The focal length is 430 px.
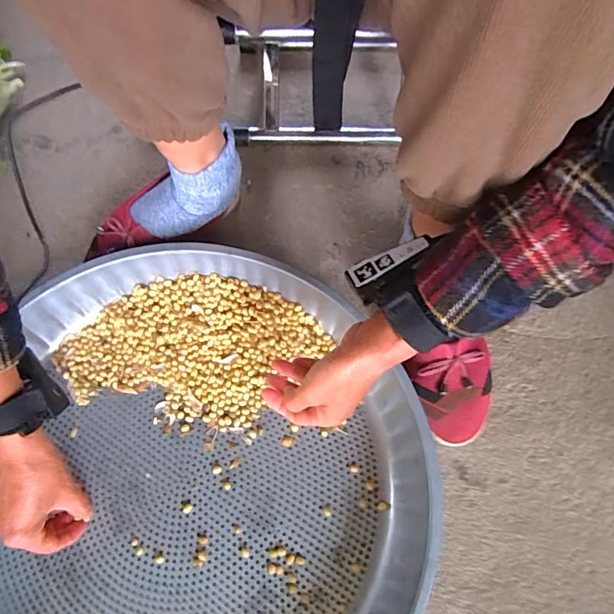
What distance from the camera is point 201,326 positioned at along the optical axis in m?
0.493

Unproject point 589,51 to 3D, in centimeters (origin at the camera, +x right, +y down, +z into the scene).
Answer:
(11.2, -9.9, 19.8)

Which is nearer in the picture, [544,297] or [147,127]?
[544,297]

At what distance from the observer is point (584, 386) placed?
489mm

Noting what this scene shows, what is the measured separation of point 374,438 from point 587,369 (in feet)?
0.830

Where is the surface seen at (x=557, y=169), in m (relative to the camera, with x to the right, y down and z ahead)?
(0.139, -0.073, 0.265)

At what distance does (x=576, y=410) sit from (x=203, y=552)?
0.424m

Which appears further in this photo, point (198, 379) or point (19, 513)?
point (198, 379)

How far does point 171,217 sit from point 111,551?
0.363 meters

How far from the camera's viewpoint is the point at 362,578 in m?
0.397

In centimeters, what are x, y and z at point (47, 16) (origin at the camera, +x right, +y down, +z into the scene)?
(-13.4, -14.5, 23.8)

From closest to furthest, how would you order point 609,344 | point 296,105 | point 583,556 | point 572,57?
point 572,57, point 583,556, point 609,344, point 296,105

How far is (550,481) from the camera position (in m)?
0.445

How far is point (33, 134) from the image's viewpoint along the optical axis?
0.621m

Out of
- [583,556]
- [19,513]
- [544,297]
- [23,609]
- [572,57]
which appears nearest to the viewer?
[572,57]

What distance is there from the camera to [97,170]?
0.613 metres

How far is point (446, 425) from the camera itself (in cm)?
44.2

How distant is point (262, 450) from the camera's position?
452 millimetres

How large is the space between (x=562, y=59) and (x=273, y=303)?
0.344 m

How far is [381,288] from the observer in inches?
13.58

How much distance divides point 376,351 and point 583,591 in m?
0.336

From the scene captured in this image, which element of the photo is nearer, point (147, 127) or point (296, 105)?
point (147, 127)

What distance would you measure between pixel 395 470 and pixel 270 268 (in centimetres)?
25.2
